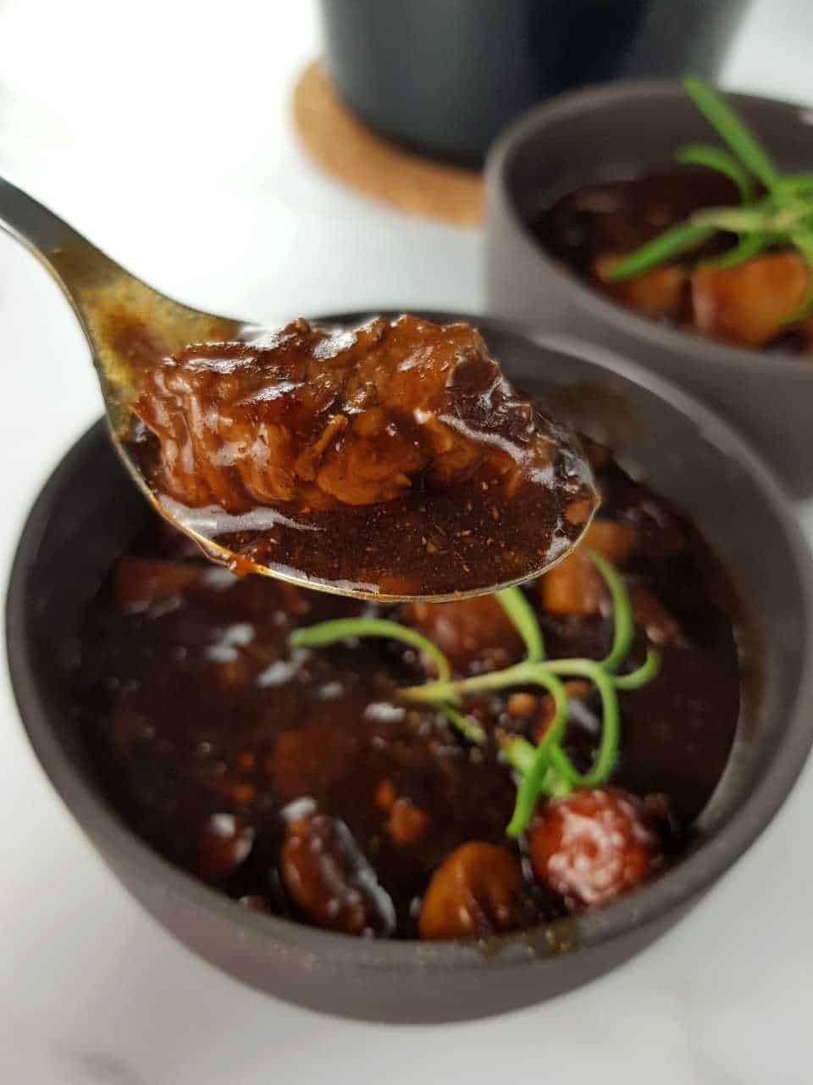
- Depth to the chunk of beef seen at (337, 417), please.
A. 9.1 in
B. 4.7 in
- A. 9.1 in
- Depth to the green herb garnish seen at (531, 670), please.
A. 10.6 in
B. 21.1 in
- A. 10.6 in
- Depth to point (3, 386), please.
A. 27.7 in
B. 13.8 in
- B. 13.8 in
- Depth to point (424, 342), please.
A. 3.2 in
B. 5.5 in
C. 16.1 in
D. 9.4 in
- D. 9.4 in
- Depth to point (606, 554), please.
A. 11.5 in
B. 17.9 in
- A. 11.5 in
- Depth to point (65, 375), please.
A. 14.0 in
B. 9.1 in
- A. 14.0 in
